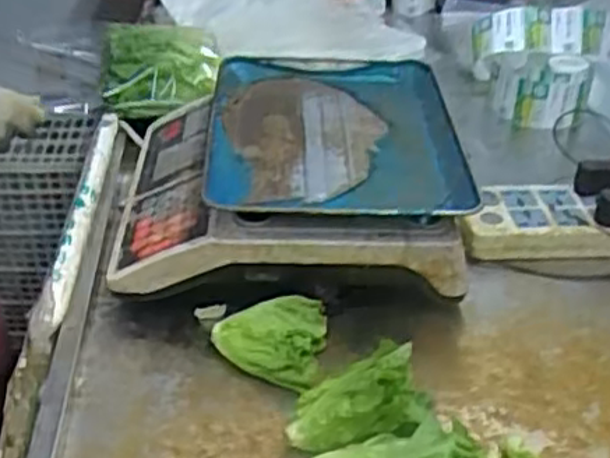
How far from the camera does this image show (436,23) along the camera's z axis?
4.665ft

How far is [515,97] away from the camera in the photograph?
1.07 m

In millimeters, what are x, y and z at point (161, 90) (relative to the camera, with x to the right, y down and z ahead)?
(-174, -166, 1011)

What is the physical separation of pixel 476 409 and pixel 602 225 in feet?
0.94

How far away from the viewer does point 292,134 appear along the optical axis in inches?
32.60

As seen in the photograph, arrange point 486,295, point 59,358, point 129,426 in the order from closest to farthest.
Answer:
point 129,426
point 59,358
point 486,295

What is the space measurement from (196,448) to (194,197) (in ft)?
0.86

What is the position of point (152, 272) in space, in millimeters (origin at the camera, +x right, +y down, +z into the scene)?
(-132, 38, 711)

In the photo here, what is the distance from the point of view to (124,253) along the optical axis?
29.06 inches

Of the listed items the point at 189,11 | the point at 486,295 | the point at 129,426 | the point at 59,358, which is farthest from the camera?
the point at 189,11

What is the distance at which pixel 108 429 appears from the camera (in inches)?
24.03

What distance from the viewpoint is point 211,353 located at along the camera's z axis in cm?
69.3

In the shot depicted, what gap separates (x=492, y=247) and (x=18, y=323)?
3.119 ft

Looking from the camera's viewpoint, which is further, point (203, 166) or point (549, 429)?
point (203, 166)

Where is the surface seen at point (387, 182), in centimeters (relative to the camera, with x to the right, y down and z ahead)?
(7.4, -4.1, 74.8)

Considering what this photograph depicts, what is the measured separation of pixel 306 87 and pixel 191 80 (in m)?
0.17

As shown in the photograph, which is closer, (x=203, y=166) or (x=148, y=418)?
(x=148, y=418)

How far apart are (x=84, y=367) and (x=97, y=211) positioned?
0.20 m

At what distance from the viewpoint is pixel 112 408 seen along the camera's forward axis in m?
0.63

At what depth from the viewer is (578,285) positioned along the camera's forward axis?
810mm

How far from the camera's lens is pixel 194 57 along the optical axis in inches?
40.39

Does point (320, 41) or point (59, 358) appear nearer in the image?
point (59, 358)

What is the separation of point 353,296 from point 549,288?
198 mm
